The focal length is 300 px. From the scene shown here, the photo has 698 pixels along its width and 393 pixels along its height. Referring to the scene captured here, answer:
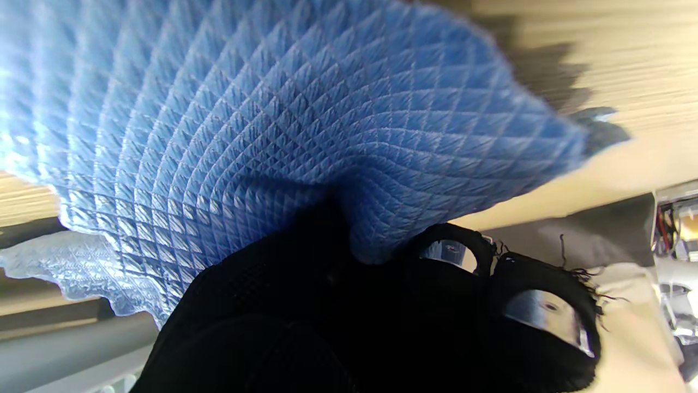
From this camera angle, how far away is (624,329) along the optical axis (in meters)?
0.43

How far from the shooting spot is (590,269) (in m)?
0.46

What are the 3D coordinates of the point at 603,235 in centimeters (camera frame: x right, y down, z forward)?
(41.3, 5.1, 46.2)

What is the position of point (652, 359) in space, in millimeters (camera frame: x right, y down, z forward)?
(444, 223, 413)

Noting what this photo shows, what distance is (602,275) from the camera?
0.46 meters

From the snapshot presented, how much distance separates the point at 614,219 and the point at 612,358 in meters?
0.20

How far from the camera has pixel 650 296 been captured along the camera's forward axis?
434 mm

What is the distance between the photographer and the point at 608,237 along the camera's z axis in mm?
460

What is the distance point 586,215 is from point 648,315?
16.1cm

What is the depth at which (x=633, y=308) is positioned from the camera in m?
0.44

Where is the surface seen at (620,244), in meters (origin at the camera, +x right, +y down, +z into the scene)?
(0.433, 0.064, 0.454)

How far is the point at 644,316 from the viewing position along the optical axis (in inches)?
16.93

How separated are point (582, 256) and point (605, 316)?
0.09 metres

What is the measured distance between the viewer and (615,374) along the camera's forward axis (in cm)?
41.8

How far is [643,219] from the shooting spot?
1.477ft
